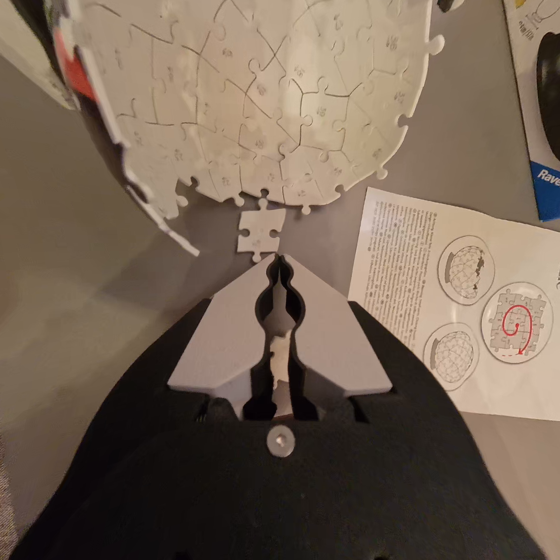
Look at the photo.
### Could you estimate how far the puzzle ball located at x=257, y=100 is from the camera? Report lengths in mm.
133 mm

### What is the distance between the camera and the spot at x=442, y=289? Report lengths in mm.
172 mm

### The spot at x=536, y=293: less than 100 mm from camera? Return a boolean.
false

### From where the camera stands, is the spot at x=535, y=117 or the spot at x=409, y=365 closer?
the spot at x=409, y=365

